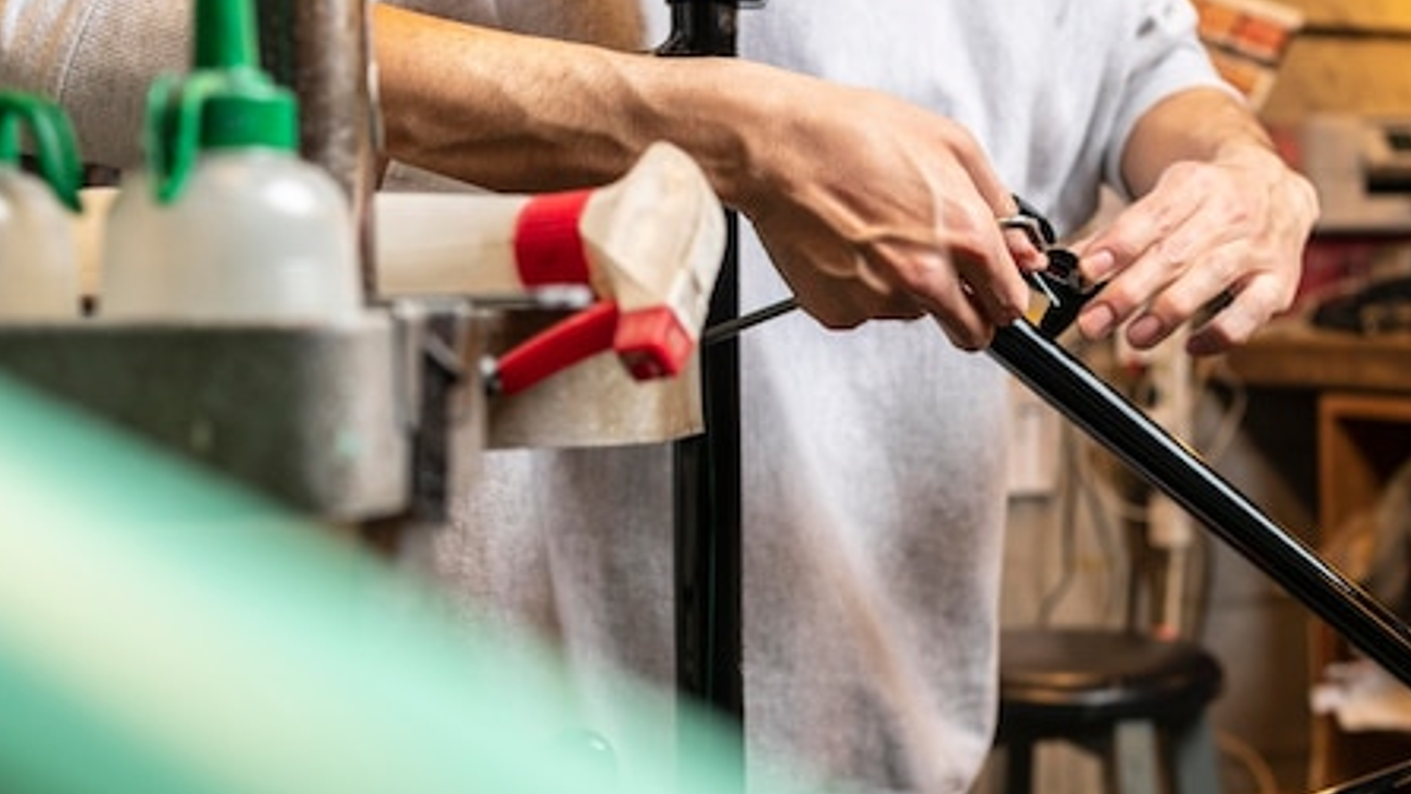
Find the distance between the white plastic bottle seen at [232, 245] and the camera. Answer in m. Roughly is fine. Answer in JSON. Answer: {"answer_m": 1.0}
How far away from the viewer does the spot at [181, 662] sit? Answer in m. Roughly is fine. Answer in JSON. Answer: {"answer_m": 1.0}
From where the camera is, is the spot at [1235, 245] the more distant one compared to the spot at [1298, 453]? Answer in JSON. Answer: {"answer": false}
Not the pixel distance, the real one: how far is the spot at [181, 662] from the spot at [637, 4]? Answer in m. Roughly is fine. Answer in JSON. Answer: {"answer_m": 0.6}
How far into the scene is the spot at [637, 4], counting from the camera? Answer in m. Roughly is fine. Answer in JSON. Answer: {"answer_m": 1.5}
